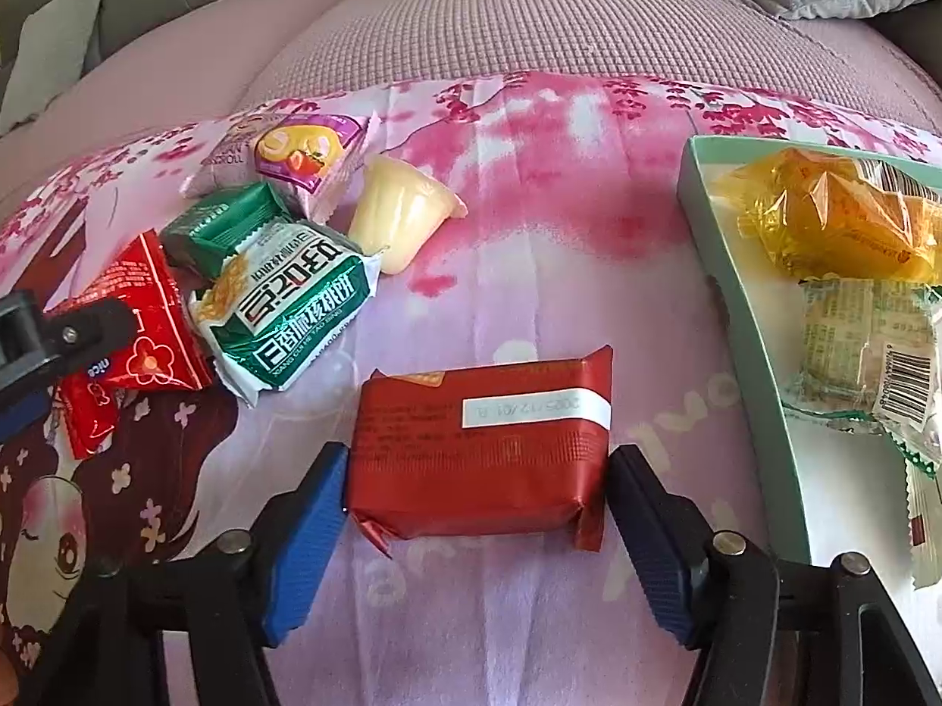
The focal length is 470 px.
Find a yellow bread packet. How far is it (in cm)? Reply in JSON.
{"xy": [823, 213], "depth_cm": 11.8}
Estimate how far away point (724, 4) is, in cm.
28.9
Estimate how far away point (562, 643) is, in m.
0.100
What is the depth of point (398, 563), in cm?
11.7
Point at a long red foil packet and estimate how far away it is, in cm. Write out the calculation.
Pixel: (486, 449)
Edges: (351, 451), (608, 448)
Size in the image = √((608 − 351)² + (451 − 448)²) = 257 px
True size ≈ 6.3 cm
Distance = focal length × true size / size in the image = 470 × 6.3 / 257 = 11.5 cm
